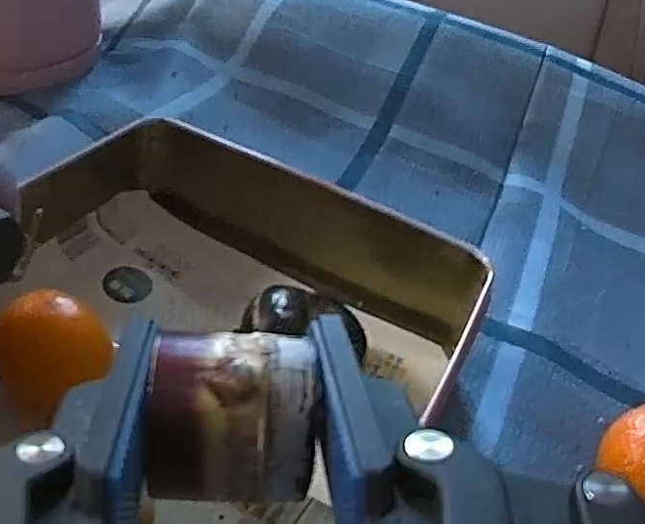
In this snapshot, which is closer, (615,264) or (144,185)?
(144,185)

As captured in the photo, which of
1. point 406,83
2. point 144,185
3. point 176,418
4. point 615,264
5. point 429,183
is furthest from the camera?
point 406,83

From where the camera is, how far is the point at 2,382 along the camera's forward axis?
17.0 centimetres

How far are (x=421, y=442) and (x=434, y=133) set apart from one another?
0.27m

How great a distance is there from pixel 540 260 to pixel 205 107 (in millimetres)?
202

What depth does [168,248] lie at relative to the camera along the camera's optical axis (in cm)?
23.8

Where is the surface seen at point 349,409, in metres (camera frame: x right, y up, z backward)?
(0.005, -0.023, -0.094)

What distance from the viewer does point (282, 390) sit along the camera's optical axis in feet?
0.33

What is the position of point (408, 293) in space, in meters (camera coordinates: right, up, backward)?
(0.032, -0.012, -0.223)

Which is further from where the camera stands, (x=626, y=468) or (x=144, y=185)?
(x=144, y=185)

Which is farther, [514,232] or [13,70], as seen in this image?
[13,70]

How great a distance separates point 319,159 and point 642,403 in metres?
0.20

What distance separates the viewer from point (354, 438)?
0.09 meters

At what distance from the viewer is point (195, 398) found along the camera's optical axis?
0.10m

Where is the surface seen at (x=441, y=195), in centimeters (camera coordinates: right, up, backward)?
(6.2, 3.3, -30.4)

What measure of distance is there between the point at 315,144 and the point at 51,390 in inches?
8.22

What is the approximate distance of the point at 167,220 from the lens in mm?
251

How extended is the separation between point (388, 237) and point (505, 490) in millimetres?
143

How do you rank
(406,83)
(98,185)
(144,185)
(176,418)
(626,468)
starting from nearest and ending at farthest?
1. (176,418)
2. (626,468)
3. (98,185)
4. (144,185)
5. (406,83)

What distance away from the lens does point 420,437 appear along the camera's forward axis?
0.286 feet

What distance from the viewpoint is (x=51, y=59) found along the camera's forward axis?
1.076ft

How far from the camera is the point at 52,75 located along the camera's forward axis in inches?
13.12

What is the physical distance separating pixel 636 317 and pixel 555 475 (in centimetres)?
10.7
